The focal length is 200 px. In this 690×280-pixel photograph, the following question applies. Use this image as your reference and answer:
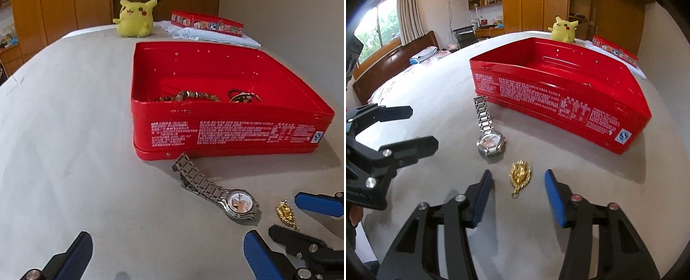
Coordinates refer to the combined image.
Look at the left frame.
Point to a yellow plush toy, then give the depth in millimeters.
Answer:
(135, 18), 592 millimeters

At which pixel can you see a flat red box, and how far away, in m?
[206, 23], 0.675 m

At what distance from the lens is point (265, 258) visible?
0.074 m

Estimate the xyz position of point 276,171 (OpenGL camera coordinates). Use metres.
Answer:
(0.119, -0.031, -0.202)

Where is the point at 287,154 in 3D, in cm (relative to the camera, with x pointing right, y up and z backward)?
(14.8, -1.3, -22.5)

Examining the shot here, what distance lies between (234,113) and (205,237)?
0.112 m

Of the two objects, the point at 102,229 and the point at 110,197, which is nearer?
the point at 102,229

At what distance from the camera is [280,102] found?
325 mm

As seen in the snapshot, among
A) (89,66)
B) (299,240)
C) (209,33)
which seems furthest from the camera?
(209,33)

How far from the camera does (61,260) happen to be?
6.9 cm

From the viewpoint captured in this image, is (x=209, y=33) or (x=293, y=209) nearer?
(x=293, y=209)

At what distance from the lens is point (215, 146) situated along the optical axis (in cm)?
20.3

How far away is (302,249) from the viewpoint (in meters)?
0.107

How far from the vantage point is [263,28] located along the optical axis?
148.9cm

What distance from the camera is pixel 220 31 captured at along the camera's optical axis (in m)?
0.707

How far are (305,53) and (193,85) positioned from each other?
4.105 feet

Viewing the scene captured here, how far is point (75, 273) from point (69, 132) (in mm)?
197

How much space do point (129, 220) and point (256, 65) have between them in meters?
0.382

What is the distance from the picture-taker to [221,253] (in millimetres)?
133
